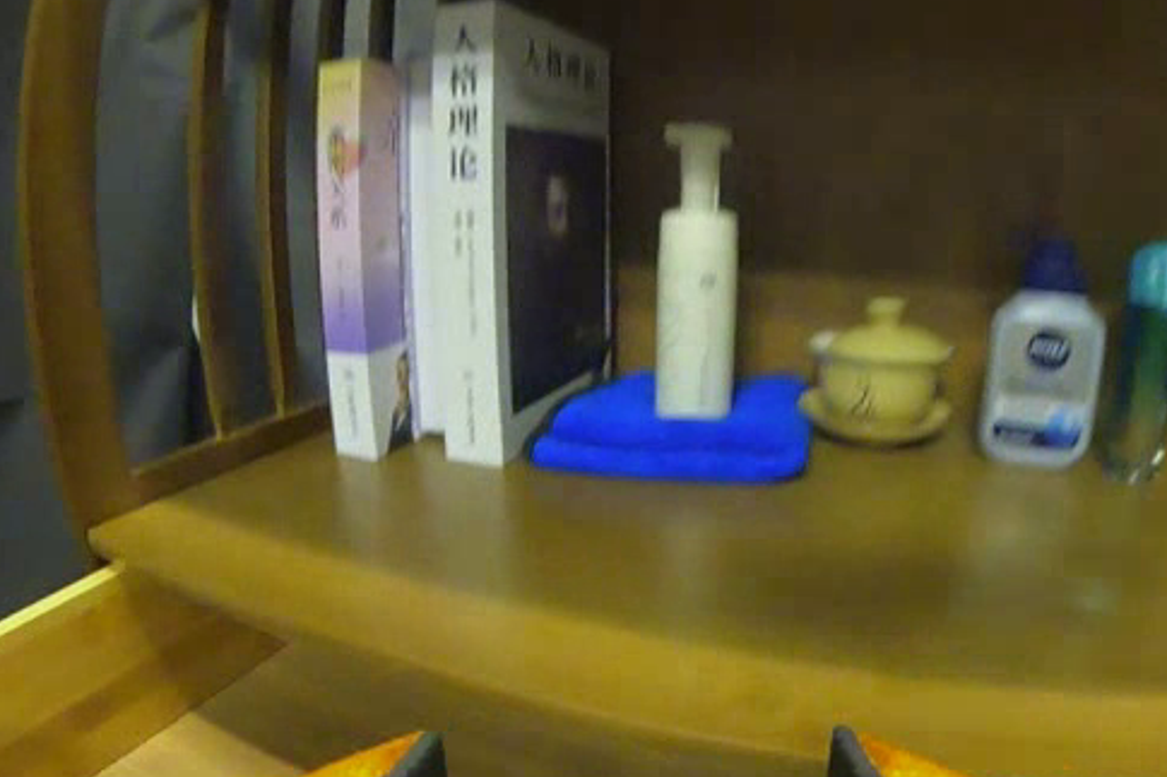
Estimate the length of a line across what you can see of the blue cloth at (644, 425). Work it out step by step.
Actual size: about 12.9 cm
Edges: (550, 423), (810, 431)
Size in the image = sqrt((810 - 550)^2 + (431 - 423)^2) = 260 px
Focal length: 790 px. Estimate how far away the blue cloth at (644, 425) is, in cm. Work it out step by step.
Distance = focal length * actual size / size in the image = 790 * 12.9 / 260 = 39.2 cm
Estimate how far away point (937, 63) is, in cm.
42.1
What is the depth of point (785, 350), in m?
0.52
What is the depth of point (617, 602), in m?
0.27
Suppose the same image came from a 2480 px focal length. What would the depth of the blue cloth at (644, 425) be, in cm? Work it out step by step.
Distance = focal length * actual size / size in the image = 2480 * 12.9 / 260 = 123.0 cm
